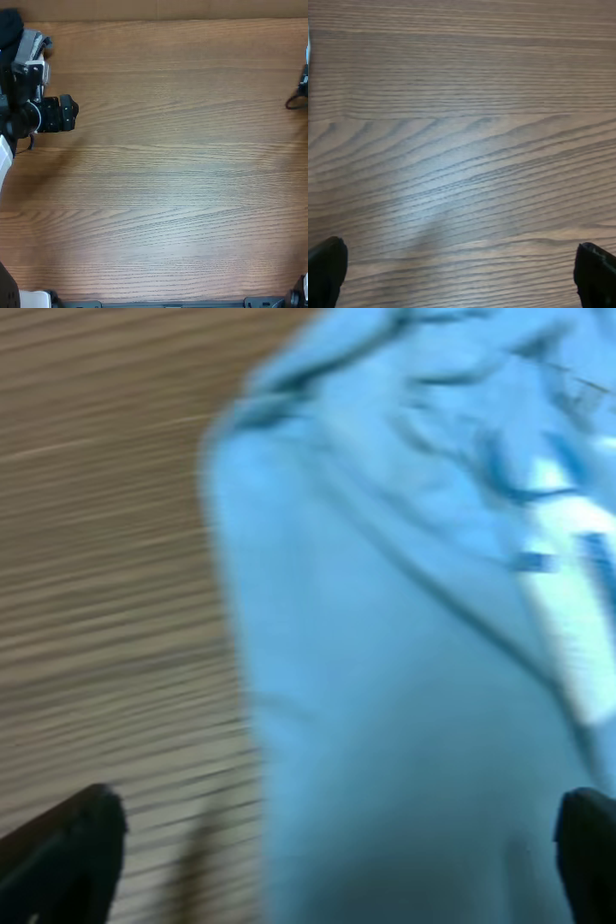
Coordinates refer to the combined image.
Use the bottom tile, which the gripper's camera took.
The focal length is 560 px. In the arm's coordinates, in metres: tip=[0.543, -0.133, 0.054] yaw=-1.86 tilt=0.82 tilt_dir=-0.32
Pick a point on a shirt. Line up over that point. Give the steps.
Shirt: at (483, 651)
Spot straight below the gripper: (331, 826)
Error right in the picture ≈ 0.042 m
Error up in the picture ≈ 0.047 m
Picture right, in the arm's axes = (cos(yaw), sin(yaw)) = (cos(-1.86), sin(-1.86)) = (-0.285, -0.958)
Picture up, in the arm's axes = (-sin(yaw), cos(yaw)) = (0.958, -0.285)
Move = error right × picture right + error up × picture up = 0.042 × (-0.285, -0.958) + 0.047 × (0.958, -0.285) = (0.033, -0.054) m
Goal = tip + move = (0.543, -0.133) + (0.033, -0.054) = (0.576, -0.187) m
Length of the move = √(0.033² + (-0.054)²) = 0.063 m
Lined up already (within 0.02 m)? 0.063 ≥ 0.02, so no
